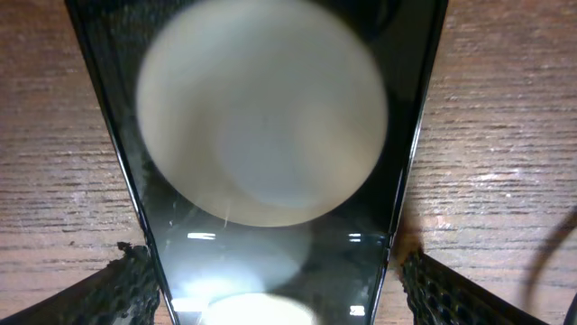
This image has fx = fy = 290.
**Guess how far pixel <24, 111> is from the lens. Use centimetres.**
That's 7.4 centimetres.

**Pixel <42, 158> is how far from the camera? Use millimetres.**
Somewhere near 81 millimetres.

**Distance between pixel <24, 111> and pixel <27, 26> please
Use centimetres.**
Approximately 2.2 centimetres.

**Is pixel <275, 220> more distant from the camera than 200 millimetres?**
nope

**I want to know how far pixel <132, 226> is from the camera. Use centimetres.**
9.1 centimetres or so.

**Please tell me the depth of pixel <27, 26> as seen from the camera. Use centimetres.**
The camera is 6.4 centimetres from pixel <27, 26>.

